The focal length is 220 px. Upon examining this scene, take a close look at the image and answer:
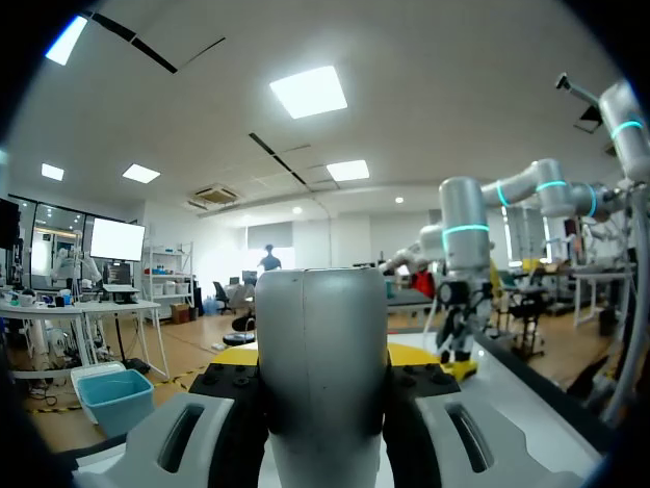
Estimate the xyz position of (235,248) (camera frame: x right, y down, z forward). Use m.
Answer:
(-2.464, 0.105, 5.736)

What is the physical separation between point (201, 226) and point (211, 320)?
2332mm

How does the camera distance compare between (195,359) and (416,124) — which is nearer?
(195,359)

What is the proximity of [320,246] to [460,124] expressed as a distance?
3.830 metres

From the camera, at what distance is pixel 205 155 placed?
2.582m

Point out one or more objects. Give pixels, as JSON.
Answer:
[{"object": "probe", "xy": [323, 378]}]

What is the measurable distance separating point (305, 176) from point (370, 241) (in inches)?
83.86

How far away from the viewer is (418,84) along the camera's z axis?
155.2 centimetres

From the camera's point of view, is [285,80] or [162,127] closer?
[285,80]

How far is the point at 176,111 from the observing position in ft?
5.302

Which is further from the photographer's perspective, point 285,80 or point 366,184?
point 366,184

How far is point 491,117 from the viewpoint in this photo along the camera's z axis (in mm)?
1718

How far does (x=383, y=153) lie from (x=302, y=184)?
164.9cm

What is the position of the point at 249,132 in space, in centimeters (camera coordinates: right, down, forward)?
(-90.7, -133.2, 228.4)

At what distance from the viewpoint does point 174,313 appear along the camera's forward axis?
3.479m

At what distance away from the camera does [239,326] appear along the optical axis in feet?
5.357

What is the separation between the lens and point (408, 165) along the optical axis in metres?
3.244

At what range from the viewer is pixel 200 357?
2062 millimetres
